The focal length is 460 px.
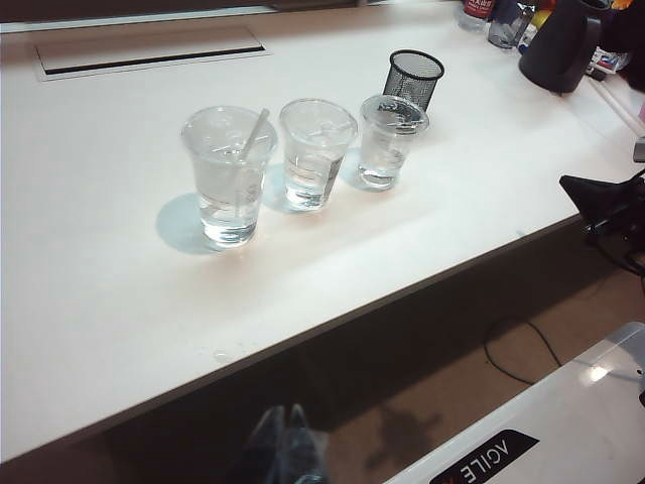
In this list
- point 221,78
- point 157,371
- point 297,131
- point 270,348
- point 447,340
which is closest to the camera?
point 157,371

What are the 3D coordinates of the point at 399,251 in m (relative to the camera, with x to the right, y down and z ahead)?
(0.092, 0.011, 0.615)

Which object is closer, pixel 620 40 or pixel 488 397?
pixel 620 40

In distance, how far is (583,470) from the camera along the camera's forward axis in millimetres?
461

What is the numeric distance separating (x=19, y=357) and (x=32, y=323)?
0.037m

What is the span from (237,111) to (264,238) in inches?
6.45

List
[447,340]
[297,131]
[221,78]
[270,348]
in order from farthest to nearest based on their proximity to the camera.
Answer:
[447,340] → [221,78] → [297,131] → [270,348]

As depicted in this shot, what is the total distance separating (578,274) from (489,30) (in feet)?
3.044

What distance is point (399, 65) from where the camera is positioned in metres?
0.765

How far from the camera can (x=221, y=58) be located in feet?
2.765

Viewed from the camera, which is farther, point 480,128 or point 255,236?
point 480,128

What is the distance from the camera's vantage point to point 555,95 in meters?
1.004

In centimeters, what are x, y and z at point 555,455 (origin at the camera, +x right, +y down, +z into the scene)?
(22.8, 21.5, 46.6)

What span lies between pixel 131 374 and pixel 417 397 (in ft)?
2.966

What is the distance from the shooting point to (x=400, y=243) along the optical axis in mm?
625

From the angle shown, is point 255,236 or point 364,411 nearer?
point 255,236

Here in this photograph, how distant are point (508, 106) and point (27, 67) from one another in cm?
86.2

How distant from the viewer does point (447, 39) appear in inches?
42.59

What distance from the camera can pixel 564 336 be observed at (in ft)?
4.673

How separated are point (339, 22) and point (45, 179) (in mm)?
721

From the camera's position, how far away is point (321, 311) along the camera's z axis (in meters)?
0.532

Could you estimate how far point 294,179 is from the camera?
591 mm

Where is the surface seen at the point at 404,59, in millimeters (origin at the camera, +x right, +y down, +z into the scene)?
(123, -307, 770)
